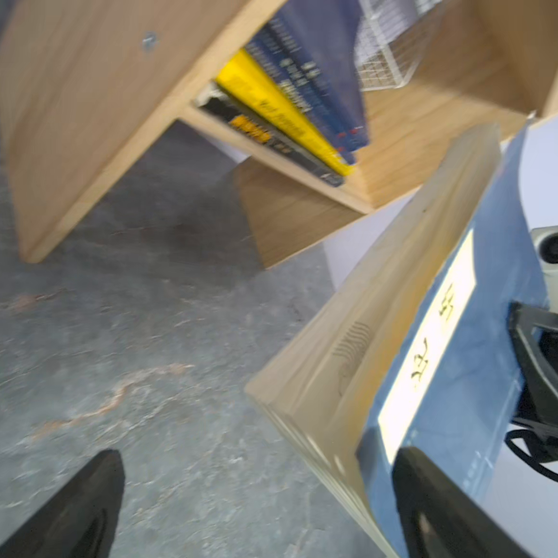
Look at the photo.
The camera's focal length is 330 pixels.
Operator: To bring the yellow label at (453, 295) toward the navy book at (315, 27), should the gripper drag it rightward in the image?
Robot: No
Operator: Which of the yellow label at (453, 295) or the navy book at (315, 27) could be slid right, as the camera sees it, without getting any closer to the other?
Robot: The yellow label
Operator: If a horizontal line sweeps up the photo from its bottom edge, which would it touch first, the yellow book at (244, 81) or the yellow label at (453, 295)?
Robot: The yellow label
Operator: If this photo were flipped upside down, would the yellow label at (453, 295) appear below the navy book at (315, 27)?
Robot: No
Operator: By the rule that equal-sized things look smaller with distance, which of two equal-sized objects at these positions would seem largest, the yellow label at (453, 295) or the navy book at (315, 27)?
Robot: The yellow label
